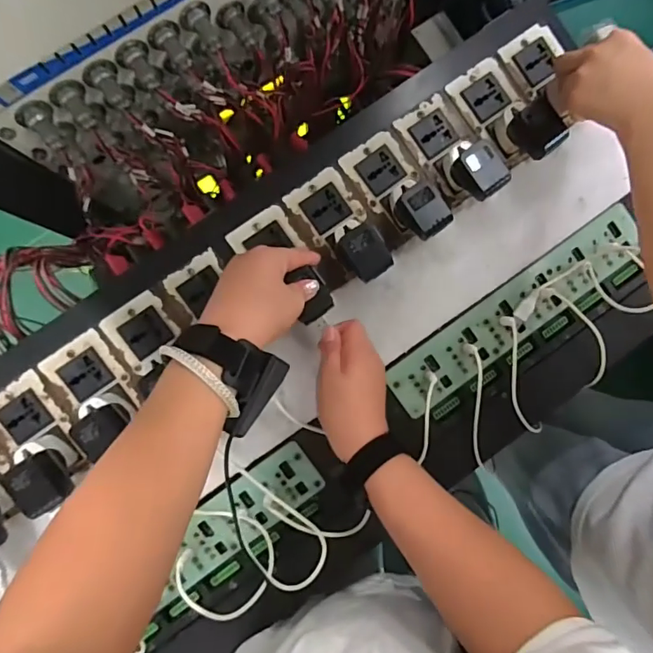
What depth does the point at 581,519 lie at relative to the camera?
504 mm

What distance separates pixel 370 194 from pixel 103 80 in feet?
0.862

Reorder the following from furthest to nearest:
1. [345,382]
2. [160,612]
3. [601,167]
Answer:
1. [160,612]
2. [601,167]
3. [345,382]

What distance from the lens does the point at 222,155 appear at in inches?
23.23

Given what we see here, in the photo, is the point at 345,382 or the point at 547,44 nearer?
the point at 345,382

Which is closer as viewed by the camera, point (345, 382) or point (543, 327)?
point (345, 382)

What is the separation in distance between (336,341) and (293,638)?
0.889 feet

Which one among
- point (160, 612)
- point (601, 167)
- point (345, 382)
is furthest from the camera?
point (160, 612)

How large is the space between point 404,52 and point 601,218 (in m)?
0.425

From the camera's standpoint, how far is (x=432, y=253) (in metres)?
0.489

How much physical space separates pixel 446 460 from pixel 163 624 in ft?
1.104

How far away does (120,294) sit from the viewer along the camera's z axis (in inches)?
20.30

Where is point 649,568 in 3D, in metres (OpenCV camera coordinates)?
(0.295, 0.219, 0.413)

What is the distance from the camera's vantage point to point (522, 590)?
0.336 meters

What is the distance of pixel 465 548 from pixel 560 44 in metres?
0.518

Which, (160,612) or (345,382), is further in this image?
(160,612)

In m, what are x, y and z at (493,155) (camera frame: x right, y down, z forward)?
(0.160, -0.163, 0.435)

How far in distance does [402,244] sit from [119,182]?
14.39 inches

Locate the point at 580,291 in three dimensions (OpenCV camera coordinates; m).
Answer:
(0.278, -0.040, 0.494)

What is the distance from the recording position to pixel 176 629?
1.742ft

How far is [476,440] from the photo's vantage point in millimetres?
489

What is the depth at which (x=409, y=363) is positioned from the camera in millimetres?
506

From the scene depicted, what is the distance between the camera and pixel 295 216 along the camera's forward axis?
0.502 metres
